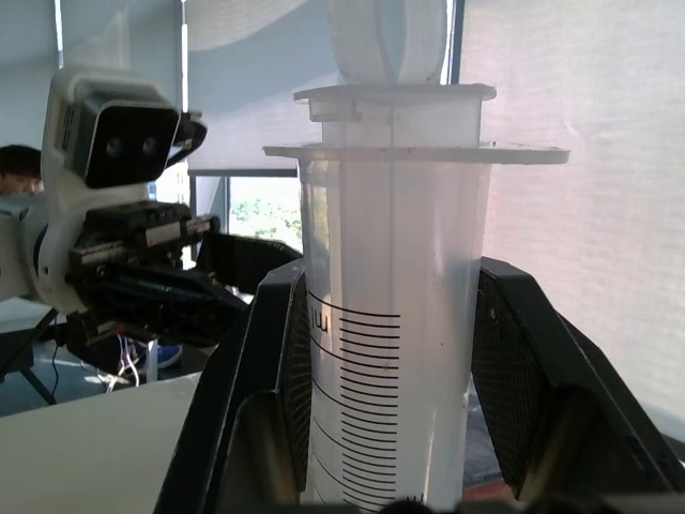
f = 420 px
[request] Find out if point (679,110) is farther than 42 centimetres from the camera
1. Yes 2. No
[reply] 1
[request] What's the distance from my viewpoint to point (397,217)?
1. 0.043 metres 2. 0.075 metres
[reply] 2
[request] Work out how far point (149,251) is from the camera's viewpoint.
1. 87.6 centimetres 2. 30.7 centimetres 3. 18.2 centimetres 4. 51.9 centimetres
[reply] 3
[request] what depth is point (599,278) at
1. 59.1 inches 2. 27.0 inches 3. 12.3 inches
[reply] 2
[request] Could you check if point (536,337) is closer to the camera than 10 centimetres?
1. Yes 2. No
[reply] 1
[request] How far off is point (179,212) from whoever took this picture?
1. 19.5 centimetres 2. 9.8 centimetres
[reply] 1
